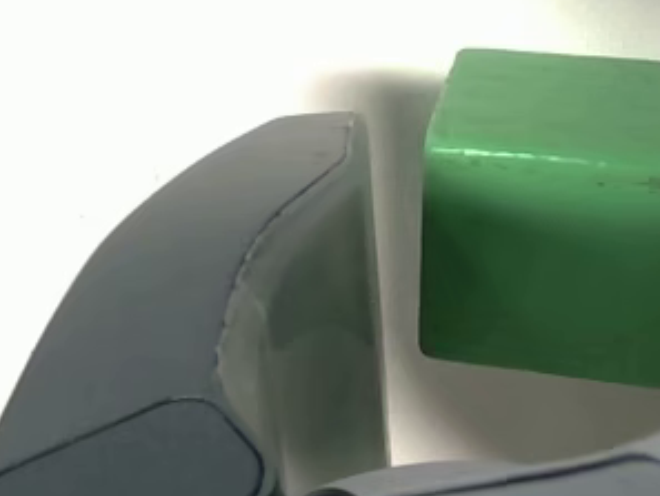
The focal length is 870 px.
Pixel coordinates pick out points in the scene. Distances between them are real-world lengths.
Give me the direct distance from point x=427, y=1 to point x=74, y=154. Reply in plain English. That's roughly 85 mm.
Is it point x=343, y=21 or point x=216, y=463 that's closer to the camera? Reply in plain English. That would be point x=216, y=463.
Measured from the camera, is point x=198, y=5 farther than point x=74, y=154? No.
